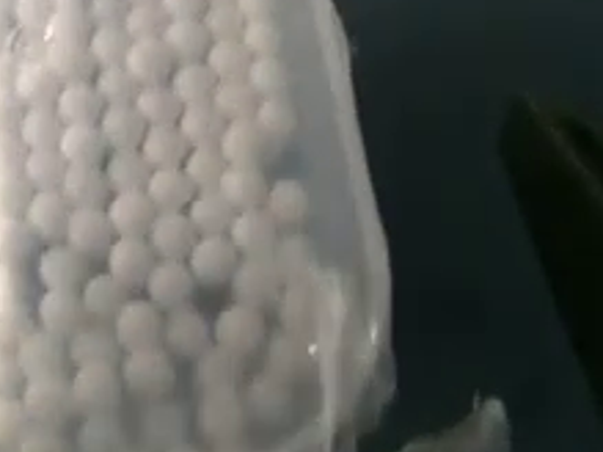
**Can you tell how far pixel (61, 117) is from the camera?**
0.084 meters

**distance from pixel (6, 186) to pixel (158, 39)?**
0.021 meters

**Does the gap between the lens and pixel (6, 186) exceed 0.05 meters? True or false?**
true

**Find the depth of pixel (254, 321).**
0.085 meters

